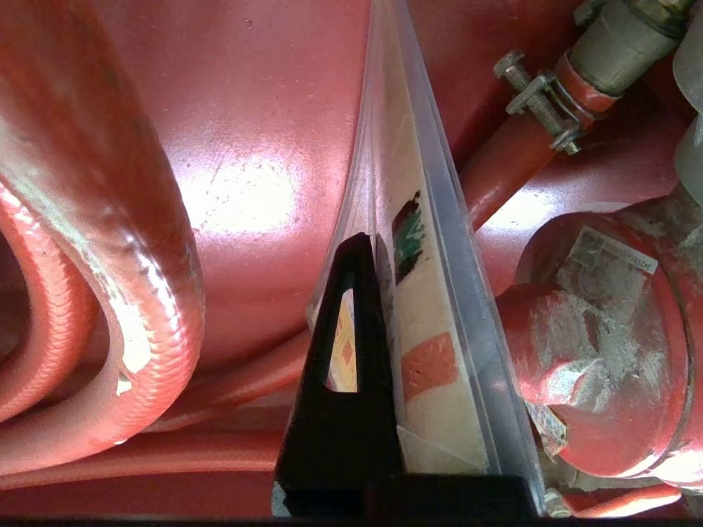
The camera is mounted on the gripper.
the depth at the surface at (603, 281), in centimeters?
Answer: 14.9 cm.
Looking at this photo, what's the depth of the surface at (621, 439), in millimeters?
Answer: 146 mm.
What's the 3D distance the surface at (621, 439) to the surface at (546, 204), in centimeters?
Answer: 13.1 cm.
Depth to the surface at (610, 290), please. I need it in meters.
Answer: 0.146 m.
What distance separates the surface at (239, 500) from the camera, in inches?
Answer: 11.5 in.
